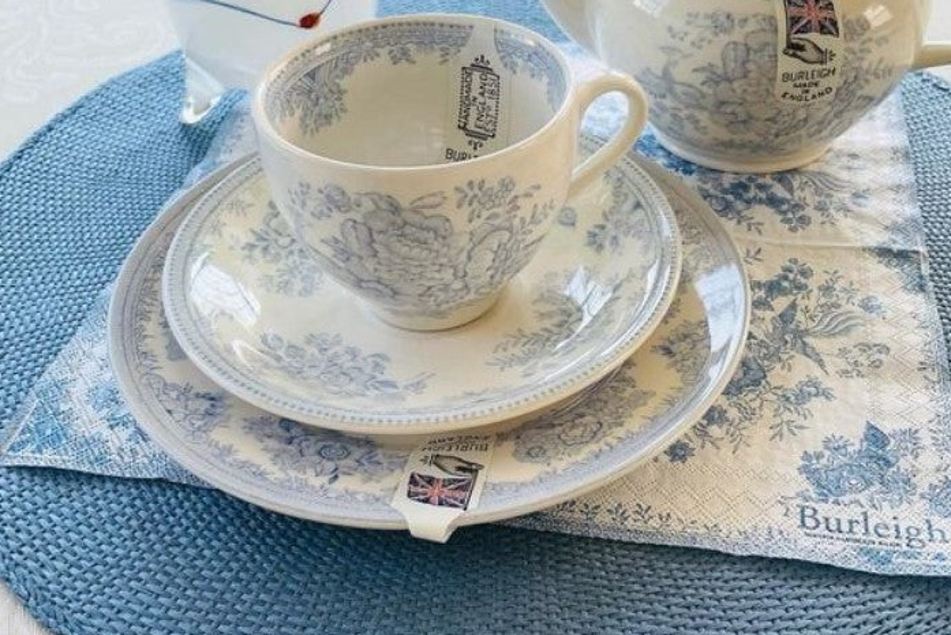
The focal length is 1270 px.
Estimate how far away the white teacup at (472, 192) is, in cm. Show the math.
Opposite edges: (542, 35), (331, 276)
Physical span ≈ 13.5 cm
Span in pixels = √((542 - 331)² + (276 - 35)²) = 320 px
Depth = focal length × physical span / span in pixels = 1270 × 13.5 / 320 = 53.6 cm
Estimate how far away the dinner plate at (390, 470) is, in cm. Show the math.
Opposite edges: (106, 342), (745, 342)
Physical span ≈ 24.2 cm
Span in pixels = 745 - 106 = 639 px
Depth = focal length × physical span / span in pixels = 1270 × 24.2 / 639 = 48.1 cm
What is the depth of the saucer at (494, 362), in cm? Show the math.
Opposite edges: (161, 281), (681, 281)
Physical span ≈ 22.1 cm
Span in pixels = 681 - 161 = 520 px
Depth = focal length × physical span / span in pixels = 1270 × 22.1 / 520 = 54.0 cm
